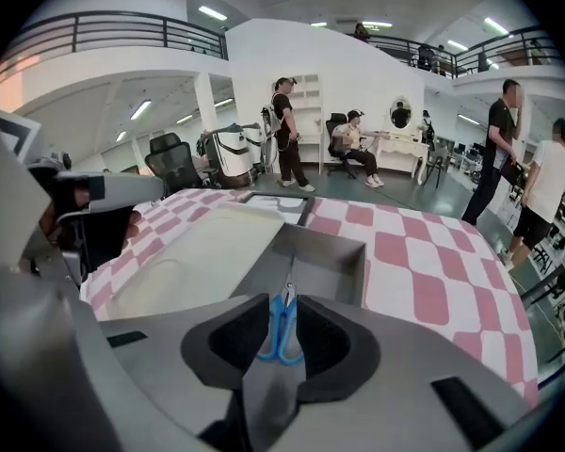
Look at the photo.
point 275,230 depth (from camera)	0.19 m
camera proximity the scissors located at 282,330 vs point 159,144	The scissors located at 282,330
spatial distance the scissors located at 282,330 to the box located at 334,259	0.12 m
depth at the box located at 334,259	0.21 m
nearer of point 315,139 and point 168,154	Point 168,154
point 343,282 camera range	0.19 m
